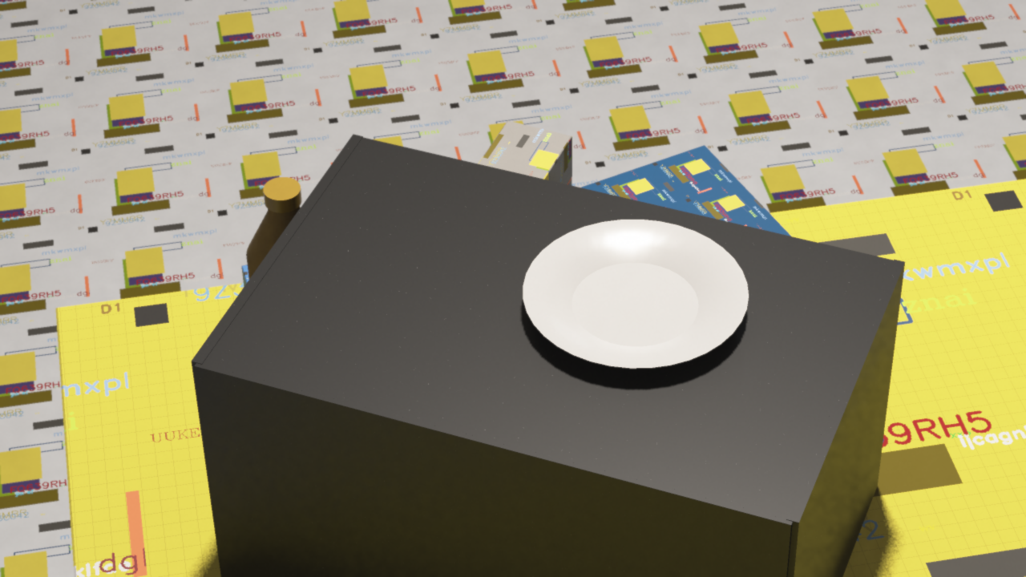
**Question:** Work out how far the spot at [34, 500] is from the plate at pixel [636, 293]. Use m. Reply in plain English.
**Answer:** That's roughly 1.4 meters.

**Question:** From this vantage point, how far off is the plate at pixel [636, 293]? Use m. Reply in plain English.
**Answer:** I'd estimate 1.8 meters.

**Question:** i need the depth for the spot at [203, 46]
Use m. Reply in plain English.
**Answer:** It's roughly 3.7 meters from the lens.

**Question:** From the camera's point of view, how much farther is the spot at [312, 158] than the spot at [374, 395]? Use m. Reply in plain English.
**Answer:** Roughly 1.8 meters.

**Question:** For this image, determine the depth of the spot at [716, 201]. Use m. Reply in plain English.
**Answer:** It's about 2.1 meters away.

